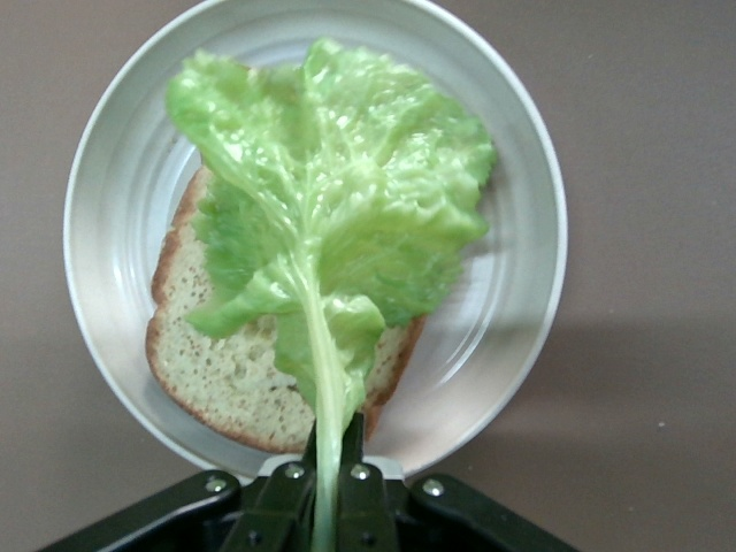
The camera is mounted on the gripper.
### I want to know how far the ruffled green lettuce leaf at pixel (334,220) is from the camera. I need it in inches. Digits only.
5.8

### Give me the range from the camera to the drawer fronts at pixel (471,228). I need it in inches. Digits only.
not found

